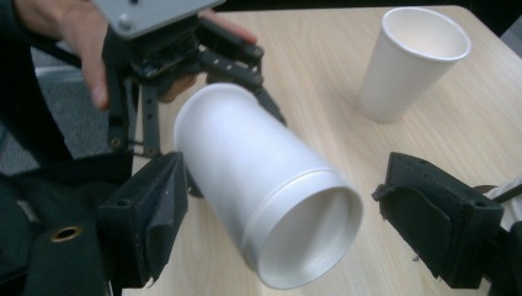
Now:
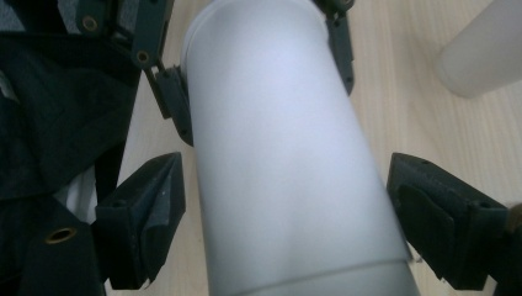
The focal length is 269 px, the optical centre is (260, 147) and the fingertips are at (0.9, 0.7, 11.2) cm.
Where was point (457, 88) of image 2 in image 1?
[378, 117]
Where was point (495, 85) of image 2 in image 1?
[407, 105]
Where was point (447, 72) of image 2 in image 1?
[366, 107]
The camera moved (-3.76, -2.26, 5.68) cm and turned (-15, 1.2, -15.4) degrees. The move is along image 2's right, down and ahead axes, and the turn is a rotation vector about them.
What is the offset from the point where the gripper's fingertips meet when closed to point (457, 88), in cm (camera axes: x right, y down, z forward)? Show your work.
Same point in image 1: (378, 117)
Lens distortion: small
Without the rotation = (378, 117) rotated by (15, -1.2, 15.4) degrees = (391, 78)
Shift in x = 391 − 457 = -66 px
Pixels from centre = 391 − 260 = 131 px
Depth = (focal length × move right − pixels from centre × move ahead) ÷ shift = (269 × (-3.76) − 131 × 5.68) ÷ (-66) = (-1011.44 − 744.08) ÷ (-66) = -1755.52 ÷ (-66) = 26.6 cm
Right of the camera ≈ 19.8 cm
Down from the camera ≈ -6.0 cm
From the fingertips = (right, down, depth) − fingertips = (19.8, -6.0, 26.6) − (0.9, 0.7, 11.2) = (18.9, -6.7, 15.4) cm
Is that point where the fingertips would close? no
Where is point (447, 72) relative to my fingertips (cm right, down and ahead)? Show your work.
Same point in image 1: (366, 107)
Lens distortion: small
Without the rotation = (366, 107) rotated by (15, -1.2, 15.4) degrees = (383, 64)
Shift in x = 383 − 447 = -64 px
Pixels from centre = 383 − 260 = 123 px
Depth = (focal length × move right − pixels from centre × move ahead) ÷ shift = (269 × (-3.76) − 123 × 5.68) ÷ (-64) = (-1011.44 − 698.64) ÷ (-64) = -1710.08 ÷ (-64) = 26.7 cm
Right of the camera ≈ 18.8 cm
Down from the camera ≈ -7.6 cm
From the fingertips = (right, down, depth) − fingertips = (18.8, -7.6, 26.7) − (0.9, 0.7, 11.2) = (17.9, -8.3, 15.5) cm
Is that point where the fingertips would close? no
